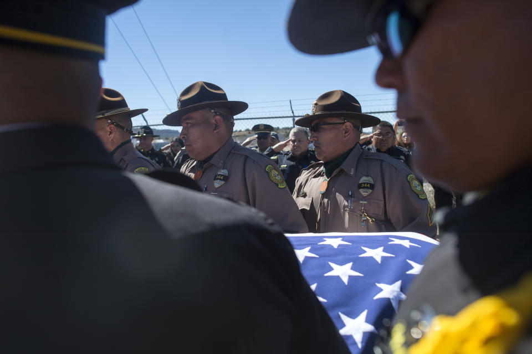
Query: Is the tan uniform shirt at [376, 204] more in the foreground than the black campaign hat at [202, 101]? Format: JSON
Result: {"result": true}
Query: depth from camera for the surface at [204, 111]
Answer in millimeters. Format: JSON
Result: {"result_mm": 1992}
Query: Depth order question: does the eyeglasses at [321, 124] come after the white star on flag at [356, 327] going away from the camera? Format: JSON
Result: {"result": true}
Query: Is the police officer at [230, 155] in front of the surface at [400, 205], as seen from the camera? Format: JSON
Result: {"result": false}
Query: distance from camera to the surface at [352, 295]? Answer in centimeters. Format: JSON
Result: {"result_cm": 115.1}
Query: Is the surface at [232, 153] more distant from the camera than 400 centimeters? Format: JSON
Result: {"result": false}
